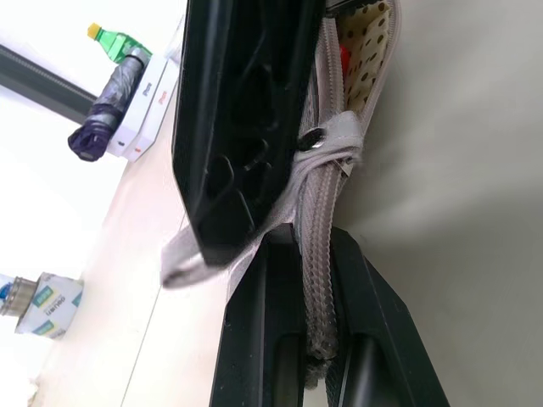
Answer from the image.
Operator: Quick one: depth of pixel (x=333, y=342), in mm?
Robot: 62 mm.
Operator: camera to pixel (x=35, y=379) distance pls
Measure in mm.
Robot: 498 mm.
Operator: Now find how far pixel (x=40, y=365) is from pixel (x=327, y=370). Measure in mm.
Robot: 629 mm.
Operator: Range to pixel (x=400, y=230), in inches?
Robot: 5 in.
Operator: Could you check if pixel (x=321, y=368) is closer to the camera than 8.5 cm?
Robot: Yes.
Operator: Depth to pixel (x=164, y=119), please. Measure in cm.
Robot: 57 cm.
